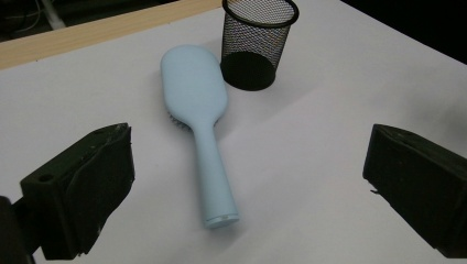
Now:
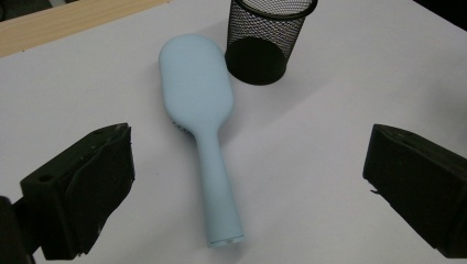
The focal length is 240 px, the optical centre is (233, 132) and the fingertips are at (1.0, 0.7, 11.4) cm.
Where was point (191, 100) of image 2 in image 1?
[189, 98]
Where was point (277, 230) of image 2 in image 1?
[270, 215]
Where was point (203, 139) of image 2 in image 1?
[200, 132]
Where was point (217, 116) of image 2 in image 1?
[213, 112]
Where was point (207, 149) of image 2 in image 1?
[204, 142]
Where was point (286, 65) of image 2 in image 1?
[275, 73]
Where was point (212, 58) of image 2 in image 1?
[208, 64]
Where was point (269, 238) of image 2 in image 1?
[263, 222]
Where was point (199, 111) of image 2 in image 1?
[197, 108]
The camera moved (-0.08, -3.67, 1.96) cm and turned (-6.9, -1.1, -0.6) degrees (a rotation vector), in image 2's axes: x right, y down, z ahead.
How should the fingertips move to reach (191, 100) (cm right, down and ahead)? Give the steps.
Same point in image 1: (189, 98)
Lens distortion: small
Corrected for the turn = (189, 98) rotated by (6.9, 1.1, 0.6) degrees = (193, 68)
Shift in y = 68 - 100 = -32 px
Pixels from centre = 68 - 132 = -64 px
Depth = (focal length · move down - pixels from centre · move ahead) / shift = (240 · (-3.67) - (-64) · 1.96) / (-32) = (-880.8 - (-125.44)) / (-32) = -755.36 / (-32) = 23.6 cm
Right of the camera = (x - centre x) · depth / focal length = (191 - 233) · 23.6 / 240 = -4.1 cm
Down from the camera = (y - centre y) · depth / focal length = (100 - 132) · 23.6 / 240 = -3.1 cm
Offset = (right, down, depth) - fingertips = (-4.1, -3.1, 23.6) - (1.0, 0.7, 11.4) = (-5.1, -3.8, 12.2) cm
Is that point where the fingertips would close? no
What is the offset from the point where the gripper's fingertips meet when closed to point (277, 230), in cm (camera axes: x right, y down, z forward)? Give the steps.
Same point in image 1: (270, 215)
Lens distortion: small
Corrected for the turn = (270, 215) rotated by (6.9, 1.1, 0.6) degrees = (273, 184)
Shift in y = 184 - 230 = -46 px
Pixels from centre = 184 - 132 = 52 px
Depth = (focal length · move down - pixels from centre · move ahead) / shift = (240 · (-3.67) - 52 · 1.96) / (-46) = (-880.8 - 101.92) / (-46) = -982.72 / (-46) = 21.4 cm
Right of the camera = (x - centre x) · depth / focal length = (277 - 233) · 21.4 / 240 = 3.9 cm
Down from the camera = (y - centre y) · depth / focal length = (230 - 132) · 21.4 / 240 = 8.7 cm
Offset = (right, down, depth) - fingertips = (3.9, 8.7, 21.4) - (1.0, 0.7, 11.4) = (2.9, 8.0, 10.0) cm
Is that point where the fingertips would close? no
